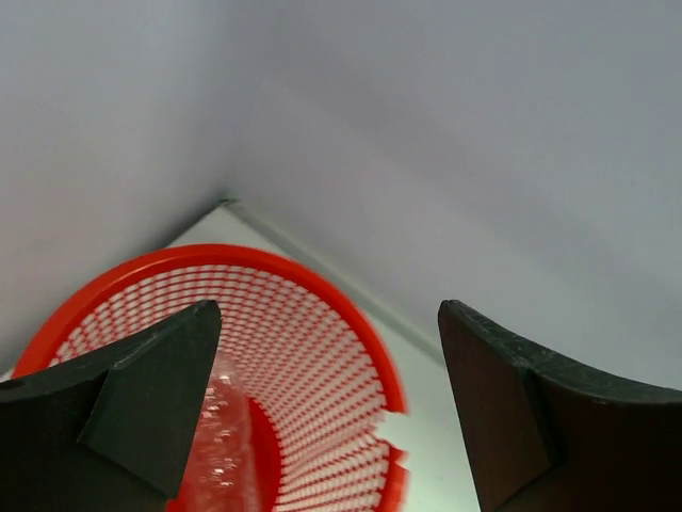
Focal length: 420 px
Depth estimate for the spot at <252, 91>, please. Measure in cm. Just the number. 50.5
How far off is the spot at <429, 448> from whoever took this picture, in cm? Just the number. 54.0
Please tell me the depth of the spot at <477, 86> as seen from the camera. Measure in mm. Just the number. 439
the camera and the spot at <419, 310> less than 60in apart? yep
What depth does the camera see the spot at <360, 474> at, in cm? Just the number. 31.8
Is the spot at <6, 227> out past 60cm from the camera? nope
